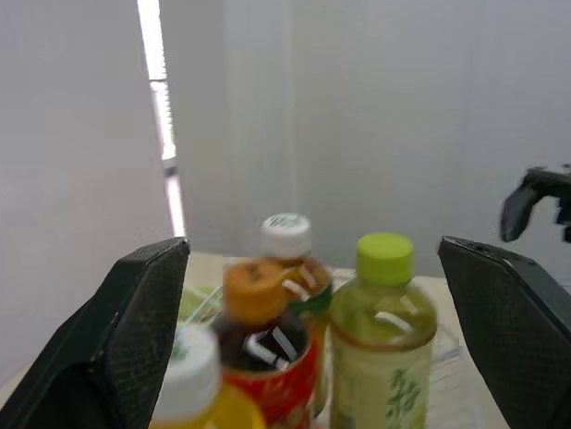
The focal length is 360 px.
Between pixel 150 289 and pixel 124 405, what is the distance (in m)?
0.02

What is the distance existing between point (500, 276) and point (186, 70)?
0.91 meters

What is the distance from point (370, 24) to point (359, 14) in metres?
0.03

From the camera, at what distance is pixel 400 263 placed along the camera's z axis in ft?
0.65

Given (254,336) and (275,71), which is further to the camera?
(275,71)

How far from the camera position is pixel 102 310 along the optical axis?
64 mm

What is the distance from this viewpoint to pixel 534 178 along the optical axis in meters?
0.28

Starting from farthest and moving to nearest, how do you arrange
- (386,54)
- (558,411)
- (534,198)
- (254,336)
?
(386,54) → (534,198) → (254,336) → (558,411)

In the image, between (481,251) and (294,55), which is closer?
(481,251)

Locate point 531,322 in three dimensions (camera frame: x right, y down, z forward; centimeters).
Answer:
(4.4, 1.9, 6.5)

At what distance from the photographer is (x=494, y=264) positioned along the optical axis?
75mm

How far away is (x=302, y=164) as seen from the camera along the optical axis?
93.4 centimetres

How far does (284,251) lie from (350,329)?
0.06 m

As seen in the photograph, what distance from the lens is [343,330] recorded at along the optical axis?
0.22 metres

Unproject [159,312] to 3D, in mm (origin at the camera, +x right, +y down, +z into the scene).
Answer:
(-26, 21, 76)

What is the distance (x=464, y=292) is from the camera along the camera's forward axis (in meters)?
0.09

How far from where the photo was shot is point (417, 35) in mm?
791

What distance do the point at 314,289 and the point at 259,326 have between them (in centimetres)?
6.5

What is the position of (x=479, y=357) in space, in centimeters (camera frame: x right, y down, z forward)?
(4.4, 3.2, 8.1)

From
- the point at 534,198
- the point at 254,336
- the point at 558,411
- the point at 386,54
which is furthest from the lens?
the point at 386,54

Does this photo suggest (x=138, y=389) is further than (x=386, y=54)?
No

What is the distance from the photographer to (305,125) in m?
0.90

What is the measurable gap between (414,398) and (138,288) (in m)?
0.21
